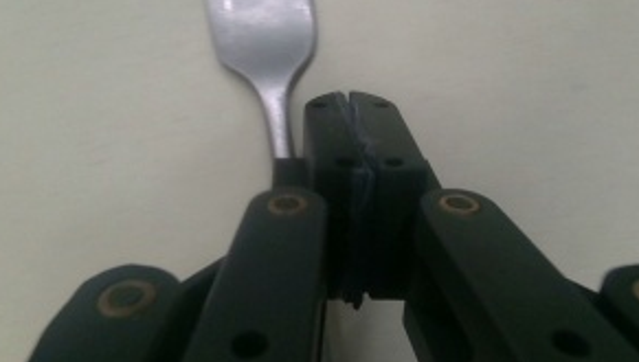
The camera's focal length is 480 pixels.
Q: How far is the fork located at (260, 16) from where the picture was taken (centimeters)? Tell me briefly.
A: The camera is separated from the fork located at (260, 16) by 10.9 centimeters.
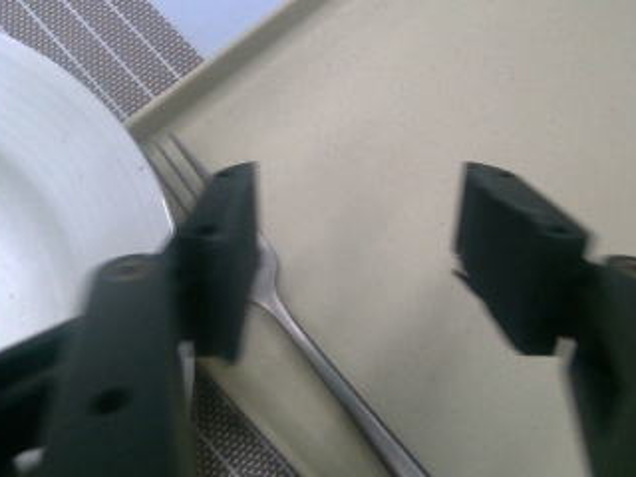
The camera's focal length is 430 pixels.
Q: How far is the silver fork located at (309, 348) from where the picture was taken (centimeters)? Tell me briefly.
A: The camera is separated from the silver fork located at (309, 348) by 14.4 centimeters.
